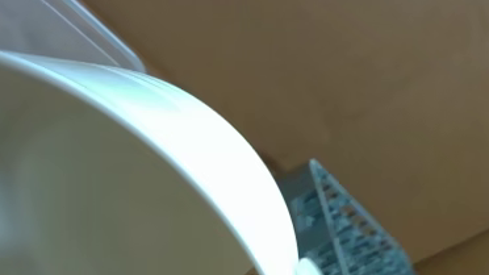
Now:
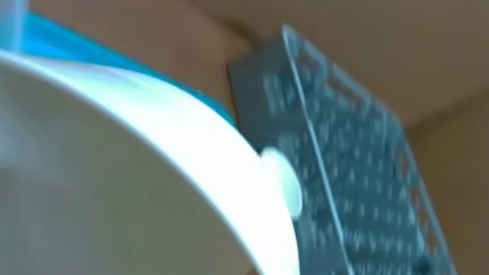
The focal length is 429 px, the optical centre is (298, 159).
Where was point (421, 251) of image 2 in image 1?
out of view
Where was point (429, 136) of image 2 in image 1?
[435, 274]
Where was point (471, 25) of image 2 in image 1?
[470, 168]
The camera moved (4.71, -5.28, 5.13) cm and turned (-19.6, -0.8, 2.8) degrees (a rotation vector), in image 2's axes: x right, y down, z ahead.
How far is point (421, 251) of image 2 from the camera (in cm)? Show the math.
Same point in image 1: out of view, so can't triangulate
Depth by eye ≈ 85.2 cm
